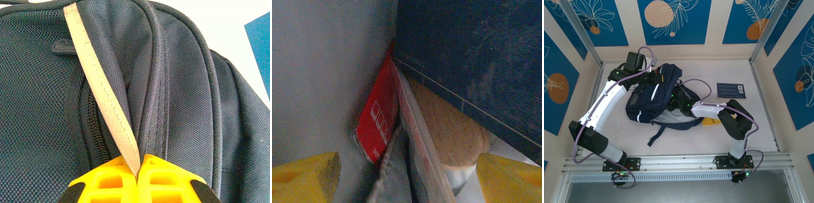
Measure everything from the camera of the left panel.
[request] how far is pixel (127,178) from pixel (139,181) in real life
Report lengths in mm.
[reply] Roughly 5mm
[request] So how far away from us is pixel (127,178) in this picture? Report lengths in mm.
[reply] Roughly 66mm
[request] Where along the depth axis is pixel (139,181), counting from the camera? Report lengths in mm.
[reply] Roughly 64mm
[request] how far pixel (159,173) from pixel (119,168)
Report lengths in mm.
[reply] Roughly 18mm
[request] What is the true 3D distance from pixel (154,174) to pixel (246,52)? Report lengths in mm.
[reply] Roughly 724mm
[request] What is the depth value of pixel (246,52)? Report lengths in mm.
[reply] Roughly 623mm
